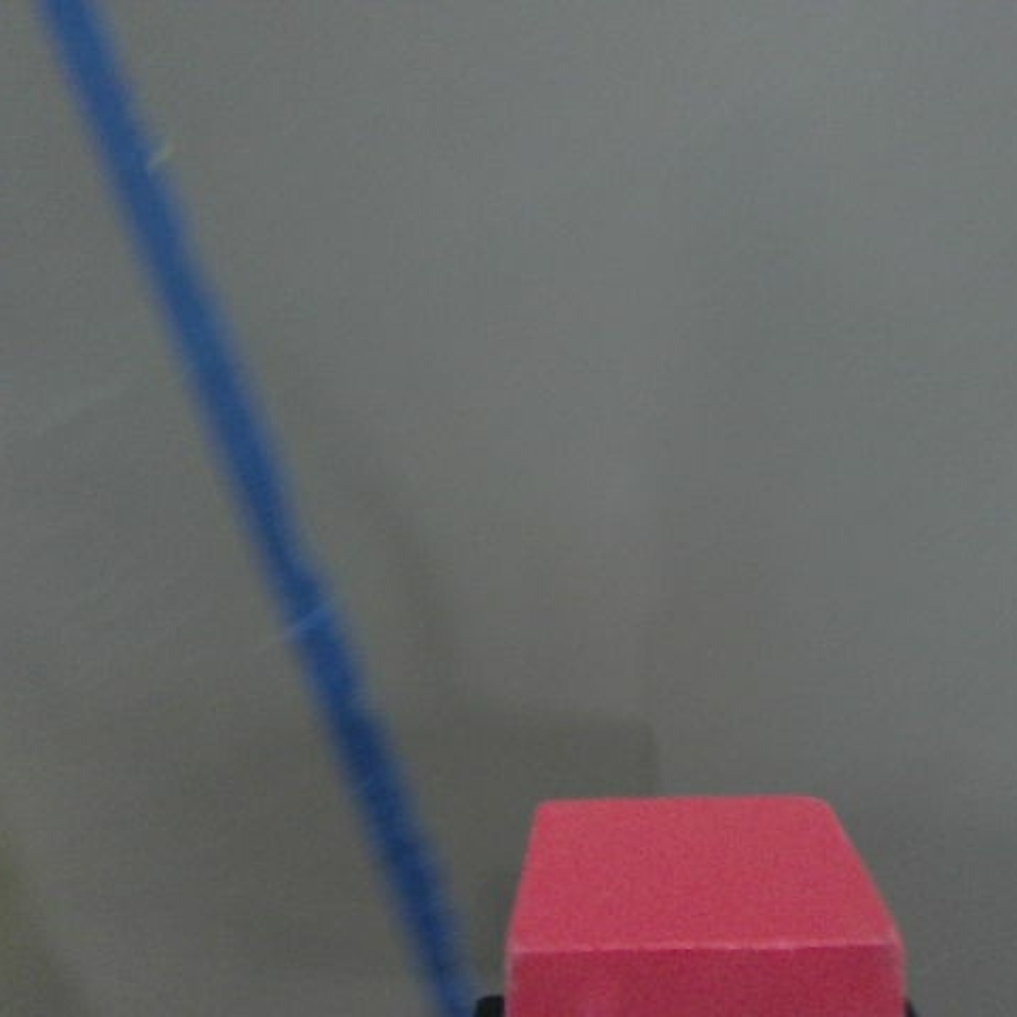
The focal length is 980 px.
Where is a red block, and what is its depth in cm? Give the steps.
Pixel: (657, 905)
Opposite edges: (515, 906), (884, 906)
Span in the image = 884 − 515 = 369 px
Physical span ≈ 4.8 cm
Distance = focal length × physical span / span in the image = 980 × 4.8 / 369 = 12.7 cm
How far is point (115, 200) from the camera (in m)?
0.18
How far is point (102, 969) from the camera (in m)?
0.19
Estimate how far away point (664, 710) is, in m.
0.19
